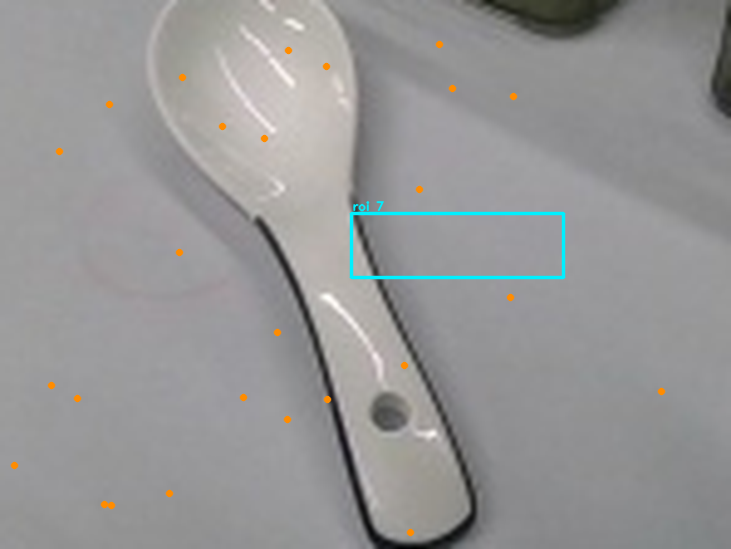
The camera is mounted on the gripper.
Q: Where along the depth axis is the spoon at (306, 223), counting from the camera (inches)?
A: 8.1 inches
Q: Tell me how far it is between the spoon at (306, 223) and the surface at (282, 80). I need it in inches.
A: 1.5 inches
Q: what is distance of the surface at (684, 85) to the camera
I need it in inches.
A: 9.2 inches
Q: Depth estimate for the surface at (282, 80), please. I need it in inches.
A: 8.9 inches
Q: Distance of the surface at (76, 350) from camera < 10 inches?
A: yep
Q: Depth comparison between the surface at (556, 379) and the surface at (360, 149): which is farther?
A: the surface at (360, 149)
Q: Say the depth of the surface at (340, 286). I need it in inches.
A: 7.7 inches
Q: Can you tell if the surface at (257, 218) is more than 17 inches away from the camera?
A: nope
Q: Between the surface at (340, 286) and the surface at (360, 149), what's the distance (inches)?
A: 1.6 inches
